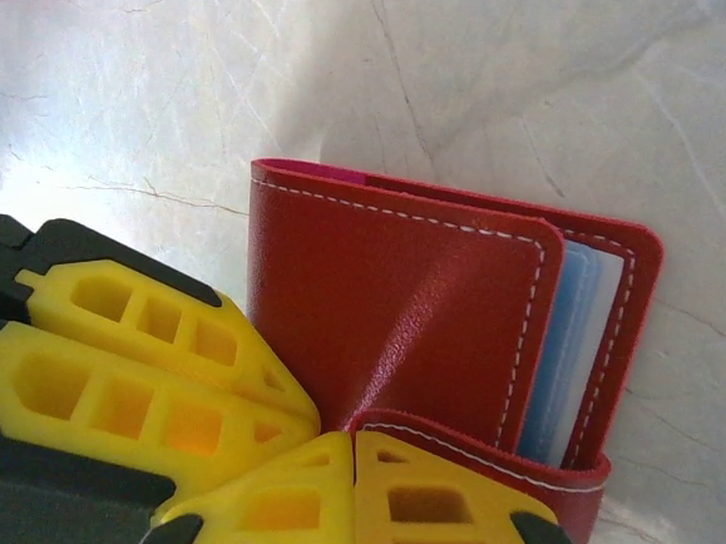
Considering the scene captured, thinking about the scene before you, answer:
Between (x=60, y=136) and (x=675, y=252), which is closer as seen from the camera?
(x=675, y=252)

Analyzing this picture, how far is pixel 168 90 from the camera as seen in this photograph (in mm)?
141

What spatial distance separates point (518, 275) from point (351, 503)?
43 mm

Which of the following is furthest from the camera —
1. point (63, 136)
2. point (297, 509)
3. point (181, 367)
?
point (63, 136)

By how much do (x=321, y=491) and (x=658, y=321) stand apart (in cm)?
6.3

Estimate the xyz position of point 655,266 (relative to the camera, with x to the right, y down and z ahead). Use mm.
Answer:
(47, -1, 80)

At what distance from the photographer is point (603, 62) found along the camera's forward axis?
0.273 feet

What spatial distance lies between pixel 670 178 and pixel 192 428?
9.2 centimetres

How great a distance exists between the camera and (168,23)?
136mm

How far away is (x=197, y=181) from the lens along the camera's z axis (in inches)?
5.52

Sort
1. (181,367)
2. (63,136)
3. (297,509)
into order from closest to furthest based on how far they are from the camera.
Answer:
(297,509), (181,367), (63,136)

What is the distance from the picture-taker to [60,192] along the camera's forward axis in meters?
0.182

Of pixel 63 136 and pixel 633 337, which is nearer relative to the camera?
pixel 633 337

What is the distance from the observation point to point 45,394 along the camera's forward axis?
78 mm

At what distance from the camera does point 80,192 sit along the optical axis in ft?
0.573

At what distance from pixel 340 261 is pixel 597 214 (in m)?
0.047

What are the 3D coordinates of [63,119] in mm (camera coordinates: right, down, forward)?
(-108, -55, 173)

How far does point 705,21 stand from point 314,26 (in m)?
0.074

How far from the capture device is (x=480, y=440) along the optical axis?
0.291 feet

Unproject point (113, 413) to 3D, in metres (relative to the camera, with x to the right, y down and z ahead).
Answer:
(-0.042, 0.024, 0.080)

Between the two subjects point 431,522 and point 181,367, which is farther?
point 181,367

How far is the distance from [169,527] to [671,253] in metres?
0.086

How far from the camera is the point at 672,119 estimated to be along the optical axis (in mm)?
80
